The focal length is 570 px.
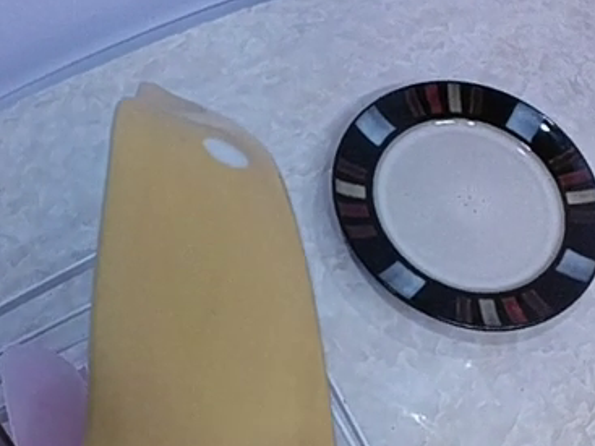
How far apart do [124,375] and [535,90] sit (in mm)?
542

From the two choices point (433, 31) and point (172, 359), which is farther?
point (433, 31)

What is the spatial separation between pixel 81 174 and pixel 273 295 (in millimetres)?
436

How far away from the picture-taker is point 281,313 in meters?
0.07

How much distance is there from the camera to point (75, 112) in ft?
1.64

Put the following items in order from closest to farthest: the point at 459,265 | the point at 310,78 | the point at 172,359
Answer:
the point at 172,359 < the point at 459,265 < the point at 310,78

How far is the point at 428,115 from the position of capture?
47.2 centimetres

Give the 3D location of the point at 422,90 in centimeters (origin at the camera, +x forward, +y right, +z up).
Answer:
(47.5, 10.7, 11.4)

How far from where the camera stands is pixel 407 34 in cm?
54.7

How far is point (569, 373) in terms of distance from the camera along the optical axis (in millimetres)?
382

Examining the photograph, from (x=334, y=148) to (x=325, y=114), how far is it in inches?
1.49

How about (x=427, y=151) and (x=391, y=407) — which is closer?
(x=391, y=407)

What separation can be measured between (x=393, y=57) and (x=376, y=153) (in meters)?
0.13

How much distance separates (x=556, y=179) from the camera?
44.5cm

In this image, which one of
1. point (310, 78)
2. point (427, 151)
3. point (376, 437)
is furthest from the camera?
point (310, 78)

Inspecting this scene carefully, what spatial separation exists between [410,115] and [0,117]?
1.249 ft

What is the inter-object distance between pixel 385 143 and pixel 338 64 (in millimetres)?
112

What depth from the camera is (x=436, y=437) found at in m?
0.36

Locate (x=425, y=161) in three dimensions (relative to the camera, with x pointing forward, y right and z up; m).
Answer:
(0.457, 0.104, 0.051)

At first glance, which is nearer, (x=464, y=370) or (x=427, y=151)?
(x=464, y=370)

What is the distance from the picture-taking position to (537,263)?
411 millimetres

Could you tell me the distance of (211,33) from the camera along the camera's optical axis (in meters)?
0.55

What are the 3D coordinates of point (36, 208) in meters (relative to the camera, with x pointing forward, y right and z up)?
(0.447, -0.218, 0.015)
